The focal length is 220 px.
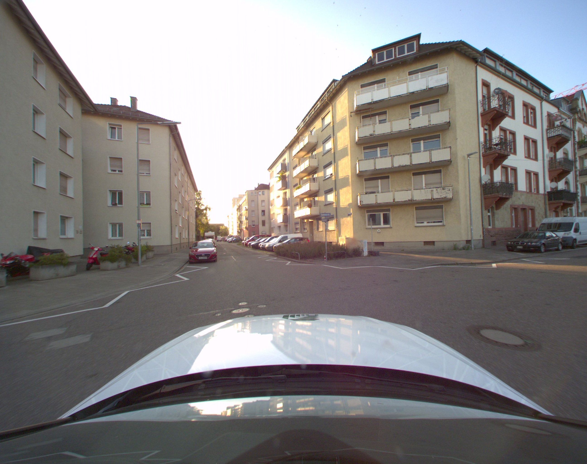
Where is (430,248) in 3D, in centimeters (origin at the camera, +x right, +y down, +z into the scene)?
(1070, 142, 1763)

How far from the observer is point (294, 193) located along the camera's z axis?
30.3 meters

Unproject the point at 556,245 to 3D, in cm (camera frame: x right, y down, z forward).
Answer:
(1778, 102, 1511)

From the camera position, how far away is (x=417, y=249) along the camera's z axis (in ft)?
58.1

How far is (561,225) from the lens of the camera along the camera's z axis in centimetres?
1784

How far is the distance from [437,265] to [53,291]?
49.2 ft

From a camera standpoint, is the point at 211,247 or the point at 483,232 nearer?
the point at 211,247

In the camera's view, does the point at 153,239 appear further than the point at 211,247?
Yes

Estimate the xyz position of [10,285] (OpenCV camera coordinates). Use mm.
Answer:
(-10169, 1917, 7777)

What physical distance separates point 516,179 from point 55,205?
120 feet

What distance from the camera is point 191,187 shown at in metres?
49.5

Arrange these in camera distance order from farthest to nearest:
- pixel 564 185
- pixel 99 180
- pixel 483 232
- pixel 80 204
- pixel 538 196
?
pixel 564 185 → pixel 538 196 → pixel 99 180 → pixel 483 232 → pixel 80 204

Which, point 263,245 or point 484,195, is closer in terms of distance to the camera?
point 484,195

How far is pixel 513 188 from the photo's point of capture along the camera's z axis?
18.4 meters

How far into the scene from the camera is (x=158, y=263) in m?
13.6

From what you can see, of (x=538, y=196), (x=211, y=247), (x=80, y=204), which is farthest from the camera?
(x=538, y=196)

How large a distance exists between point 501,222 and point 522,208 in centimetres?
556

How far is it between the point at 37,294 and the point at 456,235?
75.0ft

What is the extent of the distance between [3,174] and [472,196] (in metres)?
27.8

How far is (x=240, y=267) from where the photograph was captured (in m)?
11.1

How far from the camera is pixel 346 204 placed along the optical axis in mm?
20722

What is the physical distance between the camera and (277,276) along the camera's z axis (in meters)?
8.39

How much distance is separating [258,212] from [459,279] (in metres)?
71.7
